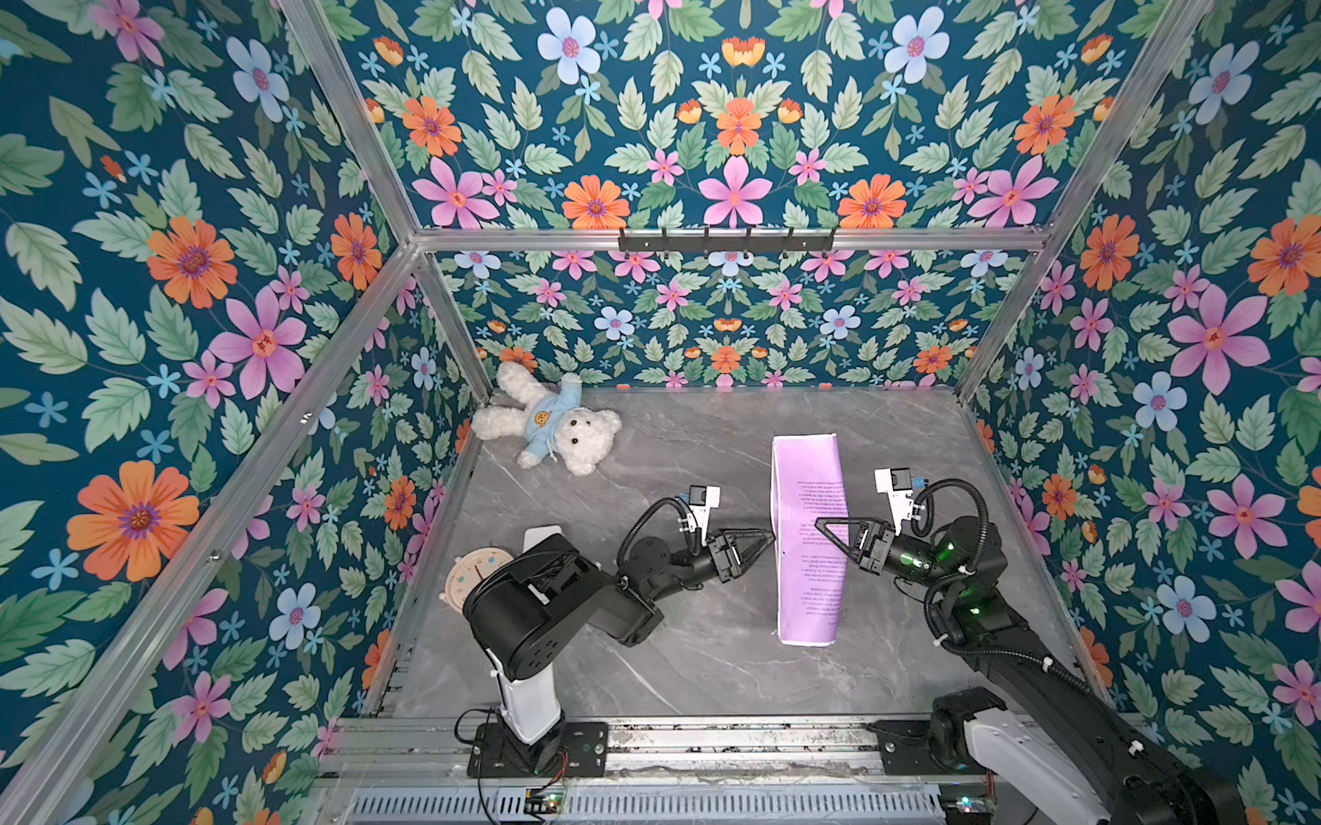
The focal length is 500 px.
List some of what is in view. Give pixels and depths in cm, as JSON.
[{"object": "white teddy bear blue shirt", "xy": [551, 421], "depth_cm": 105.3}, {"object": "aluminium front mounting rail", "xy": [380, 755], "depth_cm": 76.3}, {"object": "black hook rail on frame", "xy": [748, 243], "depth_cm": 92.6}]
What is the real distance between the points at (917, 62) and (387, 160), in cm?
85.6
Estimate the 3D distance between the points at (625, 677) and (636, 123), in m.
0.892
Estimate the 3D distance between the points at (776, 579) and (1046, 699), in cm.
32.6
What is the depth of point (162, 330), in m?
0.533
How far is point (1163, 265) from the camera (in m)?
0.740
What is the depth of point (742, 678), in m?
0.822
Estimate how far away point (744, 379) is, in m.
1.245
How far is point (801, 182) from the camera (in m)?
0.882
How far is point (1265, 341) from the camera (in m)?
0.607
